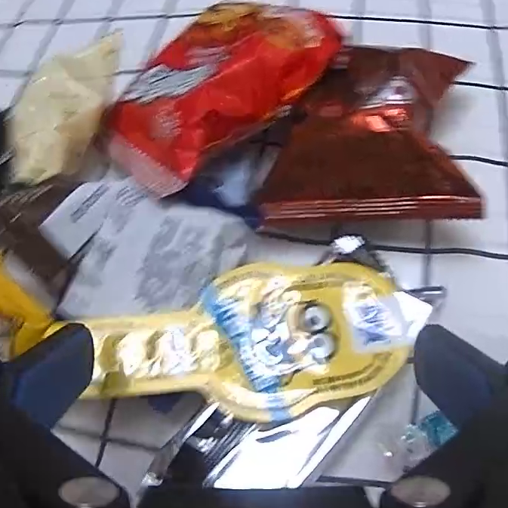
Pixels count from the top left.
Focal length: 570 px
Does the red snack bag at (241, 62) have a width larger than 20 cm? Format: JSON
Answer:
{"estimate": false}
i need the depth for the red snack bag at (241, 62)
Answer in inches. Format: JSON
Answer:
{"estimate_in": 8.4}
